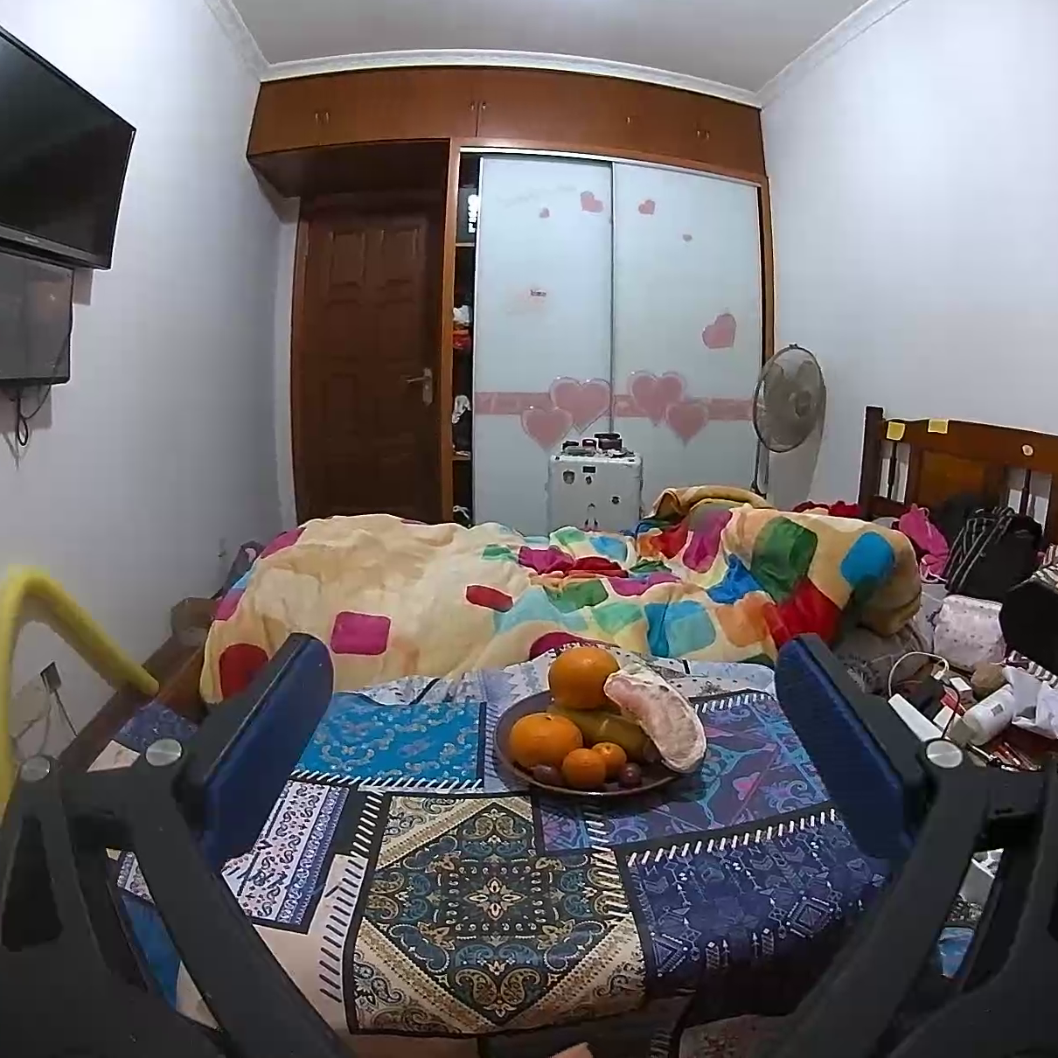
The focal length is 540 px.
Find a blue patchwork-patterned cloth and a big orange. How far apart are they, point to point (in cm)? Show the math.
Blue patchwork-patterned cloth: pixel (502, 884), depth: about 29.4 cm
Big orange: pixel (582, 678), depth: about 45.7 cm
Offset in the image plane: about 11.9 cm
Depth offset = 45.7 - 29.4 = 16.3 cm
Straight-line distance = sqrt(offset in the image plane^2 + depth offset^2) = sqrt(11.9^2 + 16.3^2) = 20.2 cm
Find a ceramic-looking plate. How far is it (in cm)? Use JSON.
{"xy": [646, 783], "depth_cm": 39.4}
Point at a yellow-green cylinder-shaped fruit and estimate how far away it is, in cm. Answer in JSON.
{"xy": [613, 731], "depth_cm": 44.1}
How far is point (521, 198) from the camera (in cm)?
218.4
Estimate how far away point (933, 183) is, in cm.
122.2
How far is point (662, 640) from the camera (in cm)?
81.9
